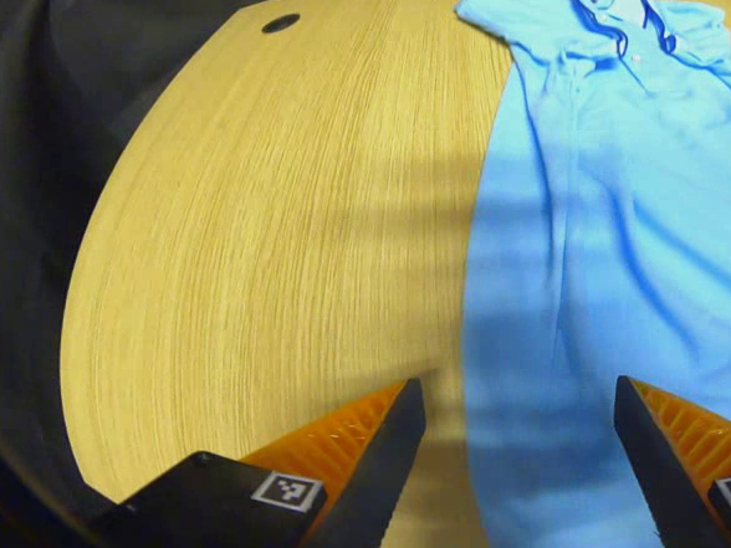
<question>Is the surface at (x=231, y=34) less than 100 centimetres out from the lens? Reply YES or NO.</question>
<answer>YES.</answer>
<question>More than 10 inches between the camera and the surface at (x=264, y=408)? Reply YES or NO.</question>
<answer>NO.</answer>
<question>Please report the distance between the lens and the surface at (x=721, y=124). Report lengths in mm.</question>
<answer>It's about 183 millimetres away.</answer>
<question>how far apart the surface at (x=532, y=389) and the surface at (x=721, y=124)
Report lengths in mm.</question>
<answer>Around 260 millimetres.</answer>
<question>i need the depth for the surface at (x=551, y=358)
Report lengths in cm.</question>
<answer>17.0 centimetres.</answer>
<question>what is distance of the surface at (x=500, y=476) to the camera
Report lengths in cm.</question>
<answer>About 15.6 centimetres.</answer>
